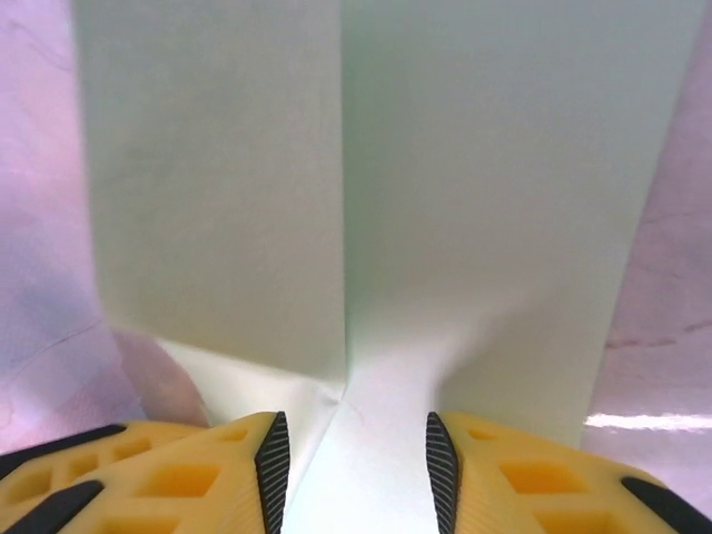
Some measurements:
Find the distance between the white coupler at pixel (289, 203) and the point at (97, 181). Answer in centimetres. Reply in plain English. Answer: I can't spot any white coupler.
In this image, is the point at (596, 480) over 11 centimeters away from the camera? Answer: no
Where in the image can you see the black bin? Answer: I don't see a black bin.
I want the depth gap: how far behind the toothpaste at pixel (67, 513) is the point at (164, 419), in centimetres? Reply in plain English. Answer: I don't see the toothpaste anywhere in the frame.
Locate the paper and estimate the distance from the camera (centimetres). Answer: (356, 179), 7.5 centimeters
